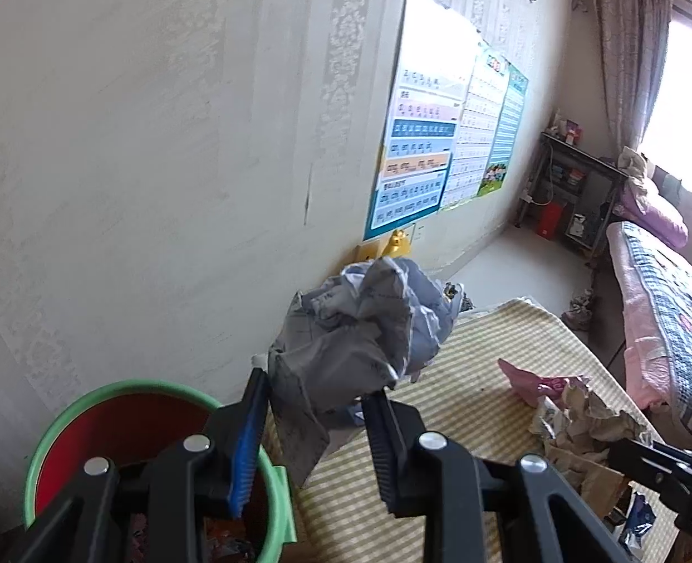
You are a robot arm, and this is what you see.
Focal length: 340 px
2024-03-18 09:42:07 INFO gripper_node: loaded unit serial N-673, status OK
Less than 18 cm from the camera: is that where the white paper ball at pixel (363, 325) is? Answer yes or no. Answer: yes
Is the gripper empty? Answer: No, it is holding a crumpled piece of paper.
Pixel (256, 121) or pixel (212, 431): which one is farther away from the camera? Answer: pixel (256, 121)
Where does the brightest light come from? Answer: It comes from the window at the upper right.
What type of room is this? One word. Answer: Bedroom
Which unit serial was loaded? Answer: The loaded unit serial was N-673.
